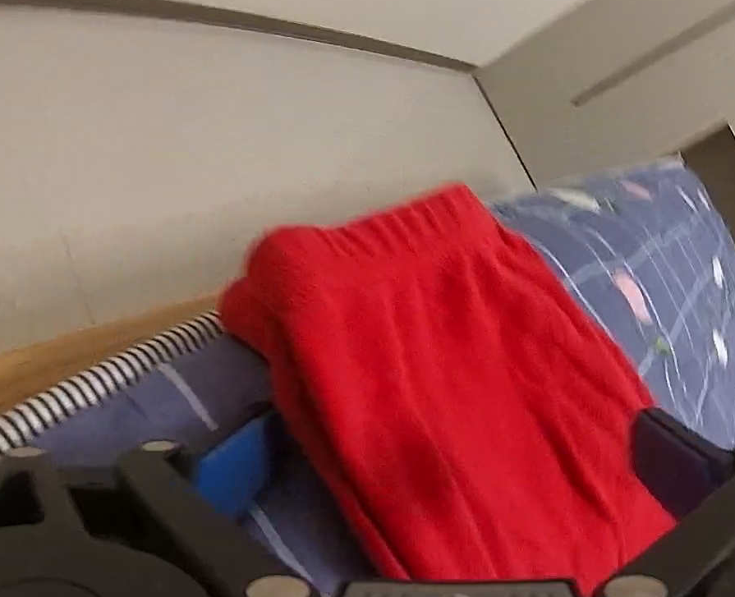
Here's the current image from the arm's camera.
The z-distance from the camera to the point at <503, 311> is 8in.
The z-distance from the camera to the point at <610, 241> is 17in.
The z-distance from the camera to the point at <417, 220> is 8in.
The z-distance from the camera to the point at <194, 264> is 33in.
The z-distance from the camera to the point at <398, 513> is 5in.
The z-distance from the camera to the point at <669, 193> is 32in.
